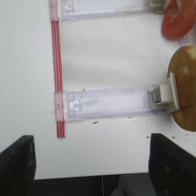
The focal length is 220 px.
**Tell me the gap between the fingertips and the tray stand tomato slices near (179, 20). Measure in centimeters. Roughly is fine. Digits only.**
23

